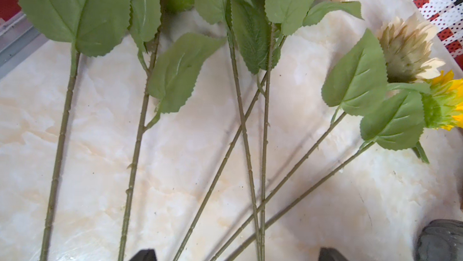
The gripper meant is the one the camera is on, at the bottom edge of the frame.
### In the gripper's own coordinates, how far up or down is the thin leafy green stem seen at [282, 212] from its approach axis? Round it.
down by 9 cm

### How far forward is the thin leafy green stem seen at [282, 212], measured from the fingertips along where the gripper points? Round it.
12 cm

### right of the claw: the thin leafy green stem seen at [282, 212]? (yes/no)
yes

